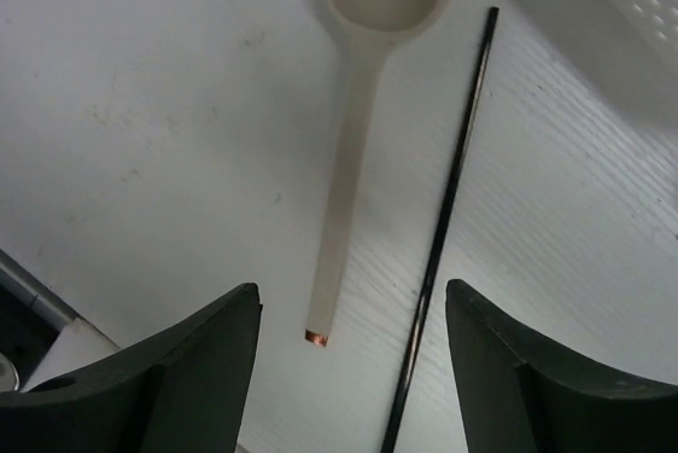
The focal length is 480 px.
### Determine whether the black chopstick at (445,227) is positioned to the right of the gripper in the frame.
yes

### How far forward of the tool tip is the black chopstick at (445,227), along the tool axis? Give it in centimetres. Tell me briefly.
The approach depth from the fingertips to the black chopstick at (445,227) is about 4.7 centimetres.

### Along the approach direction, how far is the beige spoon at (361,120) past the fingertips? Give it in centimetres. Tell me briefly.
The approach-axis offset between the TCP and the beige spoon at (361,120) is 7.5 centimetres.

